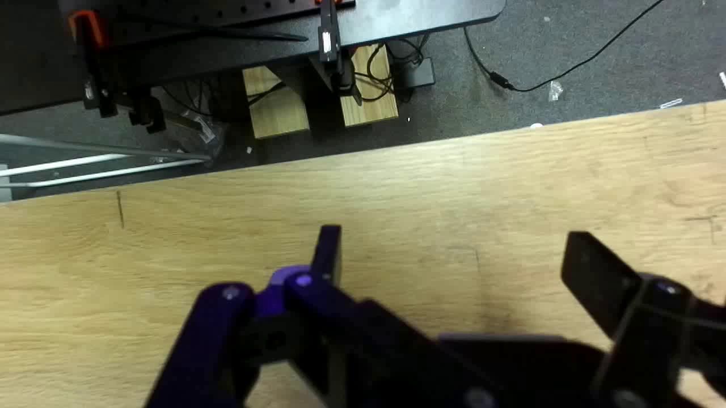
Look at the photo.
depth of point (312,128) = 1.34 m
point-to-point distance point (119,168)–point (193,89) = 0.32 m
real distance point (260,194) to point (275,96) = 1.08 m
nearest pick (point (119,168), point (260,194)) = point (260,194)
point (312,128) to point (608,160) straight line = 1.14 m
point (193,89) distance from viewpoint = 1.30 m
